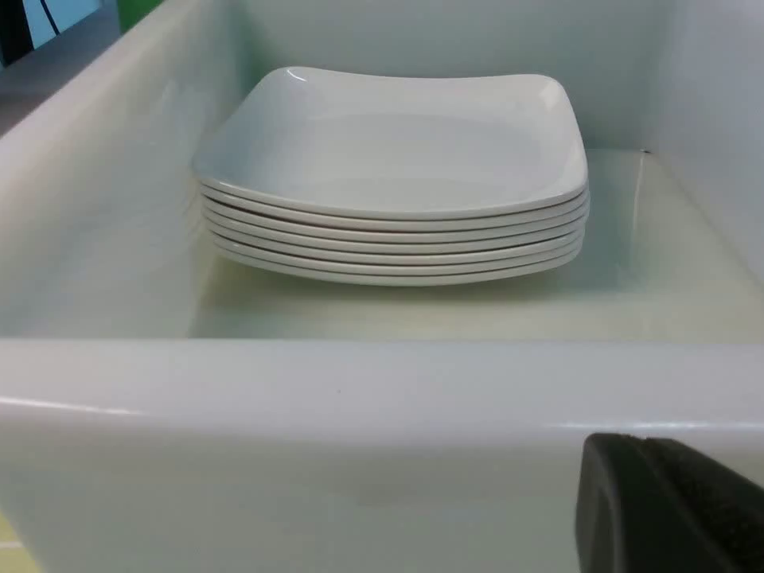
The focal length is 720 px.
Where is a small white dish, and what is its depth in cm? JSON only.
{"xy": [343, 144], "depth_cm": 47.4}
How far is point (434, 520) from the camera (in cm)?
17.6
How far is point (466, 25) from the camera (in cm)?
56.8
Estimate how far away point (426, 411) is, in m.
0.14
